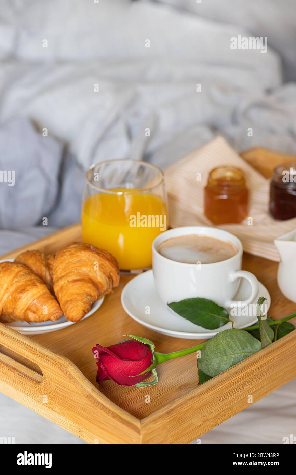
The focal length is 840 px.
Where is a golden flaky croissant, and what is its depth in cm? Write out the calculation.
Position in the image: (83, 277)
Edges: (66, 317), (96, 247)
Size in pixels = sqrt((96 - 66)^2 + (317 - 247)^2) = 76 px
Physical size: about 7.4 cm
Distance = focal length * physical size / size in pixels = 840 * 7.4 / 76 = 81.8 cm
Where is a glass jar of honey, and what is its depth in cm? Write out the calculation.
Position in the image: (226, 195)
Edges: (225, 224), (227, 166)
Size in pixels = sqrt((227 - 225)^2 + (224 - 166)^2) = 58 px
Physical size: about 6.8 cm
Distance = focal length * physical size / size in pixels = 840 * 6.8 / 58 = 98.5 cm
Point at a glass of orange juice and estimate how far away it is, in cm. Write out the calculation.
Position in the image: (124, 210)
Edges: (120, 158), (129, 269)
Size in pixels = sqrt((129 - 120)^2 + (269 - 158)^2) = 111 px
Physical size: about 11.7 cm
Distance = focal length * physical size / size in pixels = 840 * 11.7 / 111 = 88.5 cm
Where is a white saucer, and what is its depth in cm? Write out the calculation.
Position in the image: (169, 319)
Edges: (121, 303), (265, 313)
Size in pixels = sqrt((265 - 121)^2 + (313 - 303)^2) = 144 px
Physical size: about 13.8 cm
Distance = focal length * physical size / size in pixels = 840 * 13.8 / 144 = 80.5 cm
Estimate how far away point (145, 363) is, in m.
0.724
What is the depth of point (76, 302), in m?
0.790
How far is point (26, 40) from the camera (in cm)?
128.1
